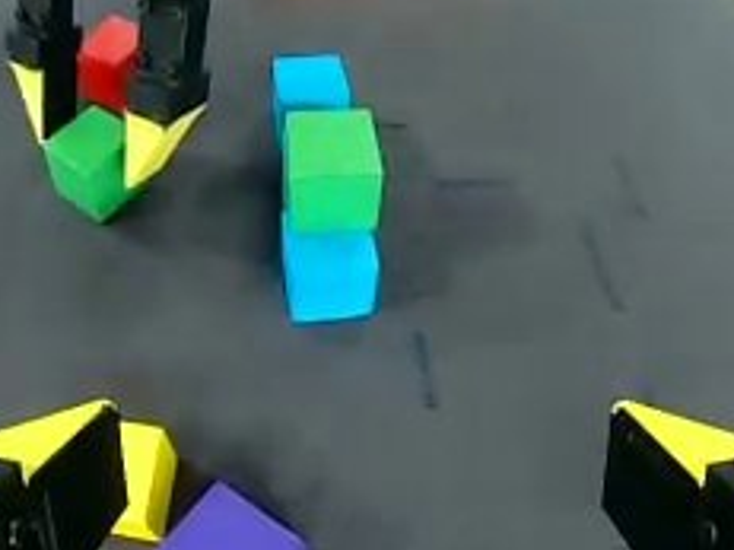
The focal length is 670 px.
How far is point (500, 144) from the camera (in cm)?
31.5
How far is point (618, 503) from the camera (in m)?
0.098
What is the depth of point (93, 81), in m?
0.294
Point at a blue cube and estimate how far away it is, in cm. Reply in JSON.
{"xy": [335, 271], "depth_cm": 22.4}
